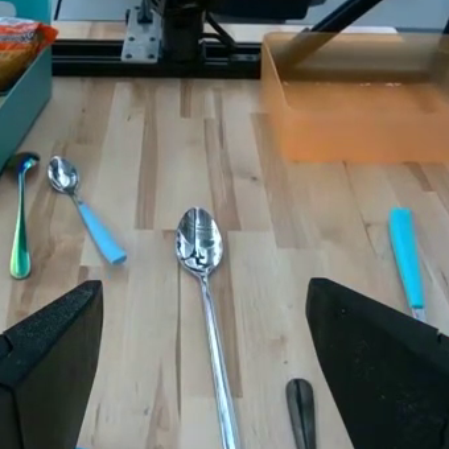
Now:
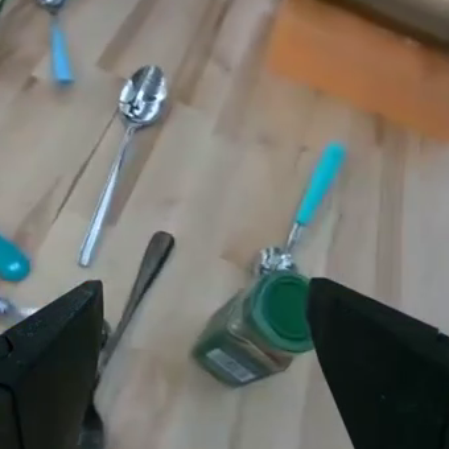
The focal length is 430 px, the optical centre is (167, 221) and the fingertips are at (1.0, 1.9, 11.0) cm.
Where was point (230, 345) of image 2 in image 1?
out of view
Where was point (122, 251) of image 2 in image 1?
[264, 426]
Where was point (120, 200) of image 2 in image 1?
[232, 361]
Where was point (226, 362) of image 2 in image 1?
out of view
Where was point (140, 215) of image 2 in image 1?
[260, 371]
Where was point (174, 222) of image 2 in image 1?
[297, 363]
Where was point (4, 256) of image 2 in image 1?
out of view
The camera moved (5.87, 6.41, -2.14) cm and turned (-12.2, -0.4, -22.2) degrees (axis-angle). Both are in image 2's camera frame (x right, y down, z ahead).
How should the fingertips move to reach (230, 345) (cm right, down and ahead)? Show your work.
Match in image 1: out of view, so can't triangulate
Depth by eye ≈ 24.9 cm
Right of the camera = (x − centre x) × depth / focal length = (230 − 167) × 24.9 / 430 = 3.6 cm
Down from the camera = (y − centre y) × depth / focal length = (345 − 221) × 24.9 / 430 = 7.2 cm
From the fingertips = (right, down, depth) − fingertips = (3.6, 7.2, 24.9) − (1.0, 1.9, 11.0) = (2.6, 5.3, 13.9) cm
Between the fingers? no
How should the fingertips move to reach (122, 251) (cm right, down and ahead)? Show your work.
Match in image 1: (264, 426)
Lens distortion: small
Without the rotation = (264, 426) rotated by (12.2, 0.4, 22.2) degrees = (198, 344)
Shift in y = 344 − 251 = 93 px
Pixels from centre = 344 − 221 = 123 px
Depth = (focal length × move down − pixels from centre × move ahead) / shift = (430 × 6.41 − 123 × (-2.14)) / 93 = (2756.3 − (-263.22)) / 93 = 3019.52 / 93 = 32.5 cm
Right of the camera = (x − centre x) × depth / focal length = (122 − 167) × 32.5 / 430 = -3.4 cm
Down from the camera = (y − centre y) × depth / focal length = (251 − 221) × 32.5 / 430 = 2.3 cm
From the fingertips = (right, down, depth) − fingertips = (-3.4, 2.3, 32.5) − (1.0, 1.9, 11.0) = (-4.4, 0.4, 21.5) cm
Between the fingers? no
